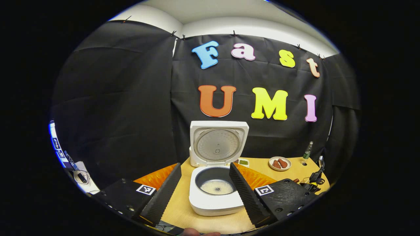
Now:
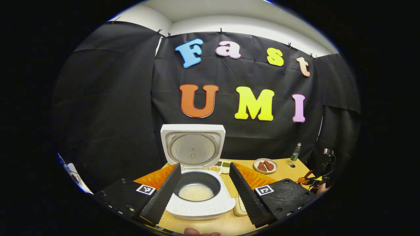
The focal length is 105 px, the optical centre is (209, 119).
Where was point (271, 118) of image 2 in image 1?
[285, 118]
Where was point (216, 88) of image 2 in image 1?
[233, 88]
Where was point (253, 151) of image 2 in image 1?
[267, 150]
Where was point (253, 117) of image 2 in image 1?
[268, 117]
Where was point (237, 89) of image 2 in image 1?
[253, 90]
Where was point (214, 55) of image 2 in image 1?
[230, 57]
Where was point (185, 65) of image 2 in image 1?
[202, 67]
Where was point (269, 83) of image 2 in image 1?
[283, 84]
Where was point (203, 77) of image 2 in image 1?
[220, 78]
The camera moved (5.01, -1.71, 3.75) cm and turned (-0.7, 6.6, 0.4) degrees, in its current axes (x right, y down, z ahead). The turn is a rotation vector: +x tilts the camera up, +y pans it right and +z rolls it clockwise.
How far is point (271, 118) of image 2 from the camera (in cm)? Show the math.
Match in image 1: (285, 118)
Lens distortion: too large to triangulate
Estimated depth ≈ 77.0 cm
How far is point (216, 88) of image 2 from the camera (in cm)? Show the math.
Match in image 1: (233, 88)
Lens distortion: too large to triangulate
Estimated depth ≈ 79.0 cm
